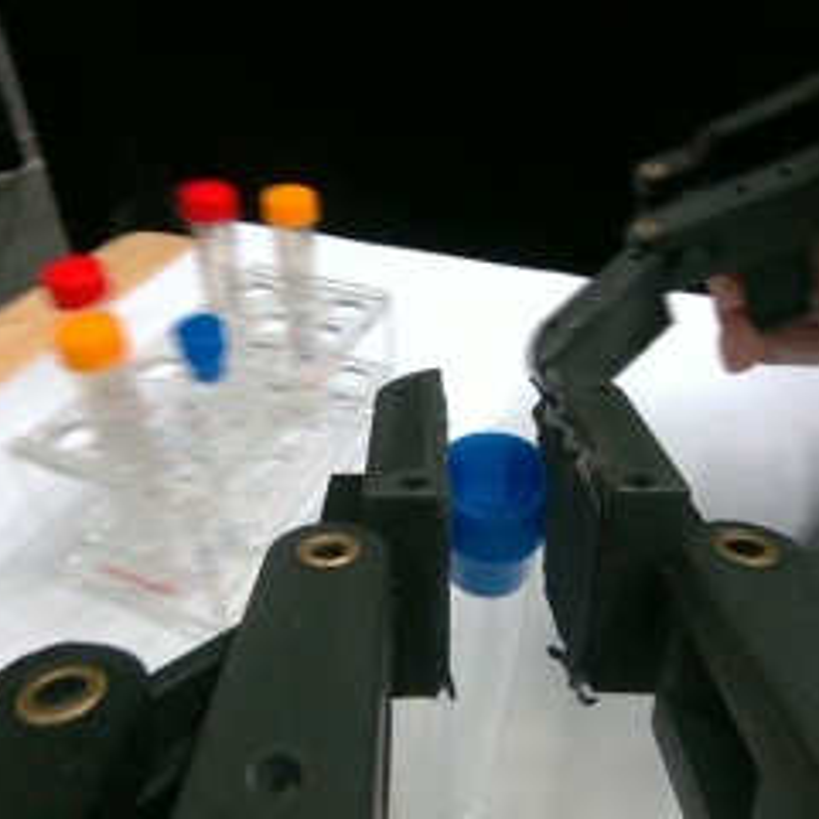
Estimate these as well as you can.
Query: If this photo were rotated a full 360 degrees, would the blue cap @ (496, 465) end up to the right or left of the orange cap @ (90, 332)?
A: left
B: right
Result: B
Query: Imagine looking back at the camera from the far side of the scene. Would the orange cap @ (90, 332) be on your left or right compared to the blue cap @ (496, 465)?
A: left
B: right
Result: B
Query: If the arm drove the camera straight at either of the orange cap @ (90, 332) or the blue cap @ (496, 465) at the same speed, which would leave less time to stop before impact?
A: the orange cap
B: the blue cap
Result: B
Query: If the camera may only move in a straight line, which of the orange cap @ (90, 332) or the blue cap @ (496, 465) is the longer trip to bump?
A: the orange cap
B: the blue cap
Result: A
